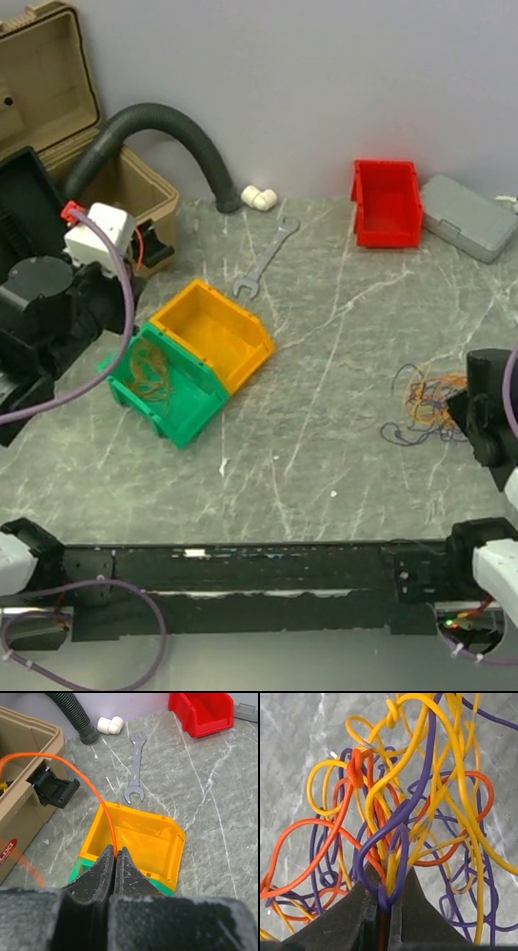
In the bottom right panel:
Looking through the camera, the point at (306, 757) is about 0.281 metres away.
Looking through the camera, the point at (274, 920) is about 0.311 metres away.
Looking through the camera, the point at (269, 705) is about 0.289 metres away.
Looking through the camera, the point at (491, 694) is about 0.221 metres away.
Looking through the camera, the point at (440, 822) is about 0.237 metres away.
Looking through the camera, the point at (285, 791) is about 0.292 metres away.
